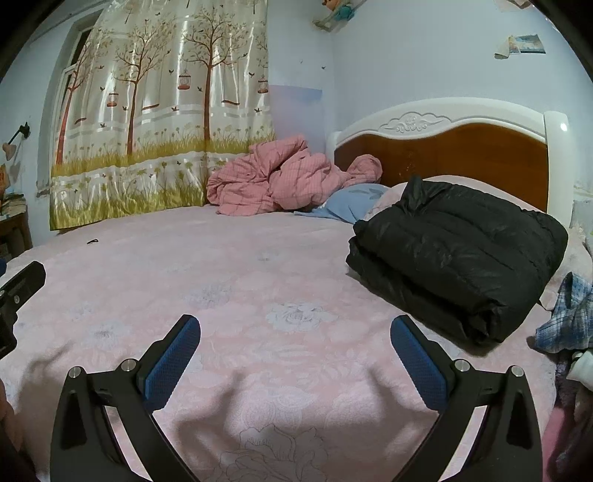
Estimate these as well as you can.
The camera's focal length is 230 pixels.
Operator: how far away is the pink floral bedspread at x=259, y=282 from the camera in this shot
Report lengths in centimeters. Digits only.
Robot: 36.7
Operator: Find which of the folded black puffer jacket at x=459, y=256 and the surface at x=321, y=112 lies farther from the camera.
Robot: surface at x=321, y=112
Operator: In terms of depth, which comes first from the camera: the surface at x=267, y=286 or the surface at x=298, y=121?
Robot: surface at x=267, y=286
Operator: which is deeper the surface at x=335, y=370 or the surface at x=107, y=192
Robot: surface at x=107, y=192
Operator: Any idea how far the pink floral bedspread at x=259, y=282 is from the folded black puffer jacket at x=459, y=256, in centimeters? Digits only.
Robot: 29.1
